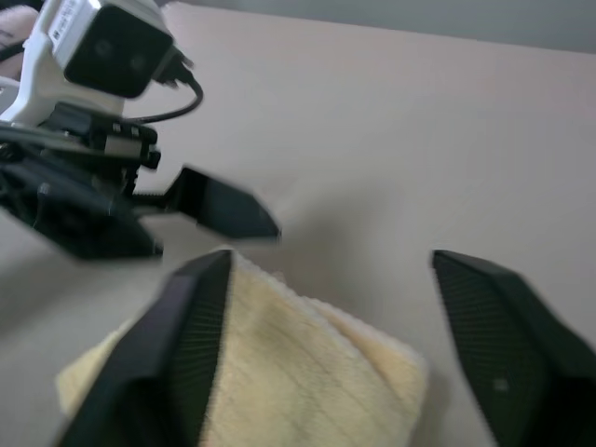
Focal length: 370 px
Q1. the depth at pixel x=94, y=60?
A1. 16.1 centimetres.

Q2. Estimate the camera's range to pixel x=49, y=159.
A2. 15.8 centimetres.

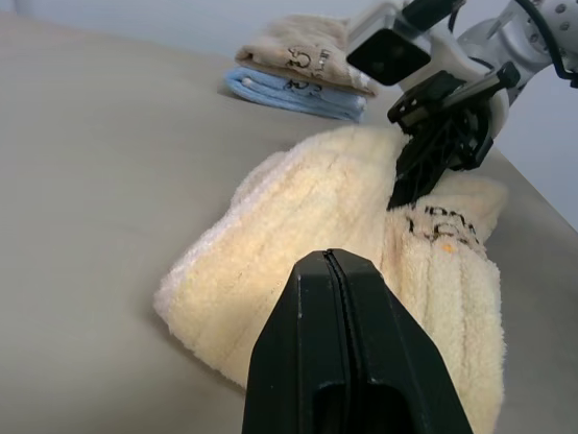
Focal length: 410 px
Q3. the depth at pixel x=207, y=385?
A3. 13.8 centimetres.

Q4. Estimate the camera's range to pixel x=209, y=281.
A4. 15.2 centimetres.

